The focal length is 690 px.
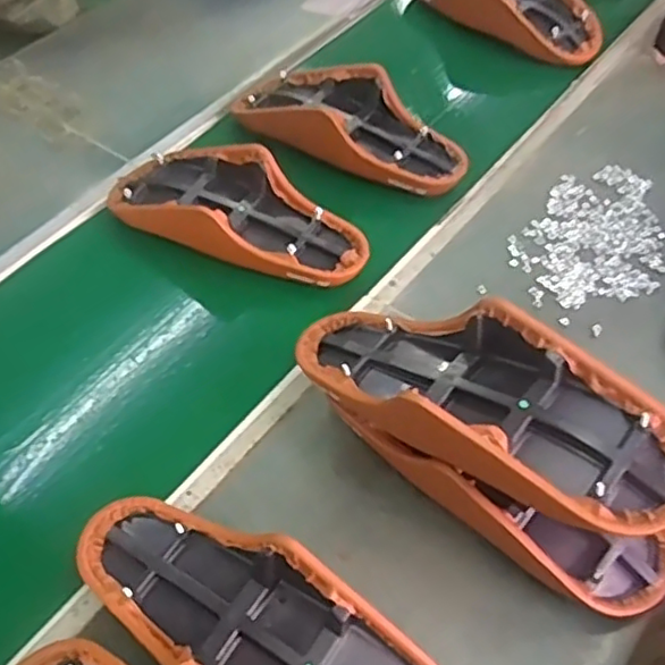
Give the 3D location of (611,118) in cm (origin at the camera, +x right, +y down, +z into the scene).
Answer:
(53.2, -40.8, 144.0)

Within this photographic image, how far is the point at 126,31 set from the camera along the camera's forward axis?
1.699 m

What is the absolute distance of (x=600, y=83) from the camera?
1.461 metres

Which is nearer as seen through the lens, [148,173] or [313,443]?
[313,443]

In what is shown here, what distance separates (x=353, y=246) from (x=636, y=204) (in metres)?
0.511

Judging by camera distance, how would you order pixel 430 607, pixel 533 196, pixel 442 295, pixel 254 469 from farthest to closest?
pixel 533 196
pixel 442 295
pixel 254 469
pixel 430 607

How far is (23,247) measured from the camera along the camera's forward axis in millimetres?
1173

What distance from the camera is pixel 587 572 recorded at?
31.53 inches

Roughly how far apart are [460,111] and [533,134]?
36.8 centimetres

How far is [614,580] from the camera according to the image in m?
0.809

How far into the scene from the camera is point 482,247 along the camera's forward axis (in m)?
1.179

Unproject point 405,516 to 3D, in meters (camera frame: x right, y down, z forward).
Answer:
(0.091, 0.234, 0.867)

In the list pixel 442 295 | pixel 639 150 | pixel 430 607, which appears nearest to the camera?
pixel 430 607

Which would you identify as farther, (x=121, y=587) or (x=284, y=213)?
(x=284, y=213)

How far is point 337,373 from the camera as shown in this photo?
0.869 metres

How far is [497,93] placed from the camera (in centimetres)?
170.3

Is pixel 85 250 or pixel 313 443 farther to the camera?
pixel 85 250

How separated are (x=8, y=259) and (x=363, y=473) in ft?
2.375

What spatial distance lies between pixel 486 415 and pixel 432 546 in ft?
0.596

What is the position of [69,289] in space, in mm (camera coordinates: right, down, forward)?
(-487, -78, 1243)

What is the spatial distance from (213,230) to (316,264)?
17.3 cm

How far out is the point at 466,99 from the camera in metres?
1.738

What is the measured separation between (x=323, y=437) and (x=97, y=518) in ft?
1.053
